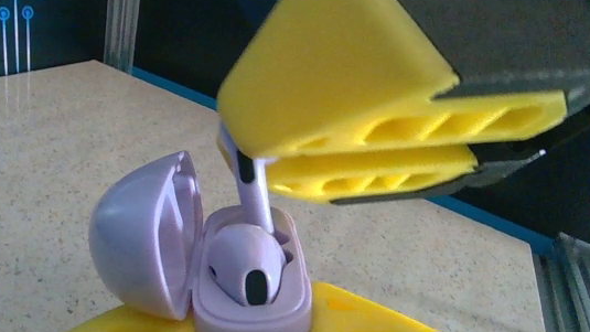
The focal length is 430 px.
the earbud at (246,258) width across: 1.3 cm
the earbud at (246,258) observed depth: 6.9 cm
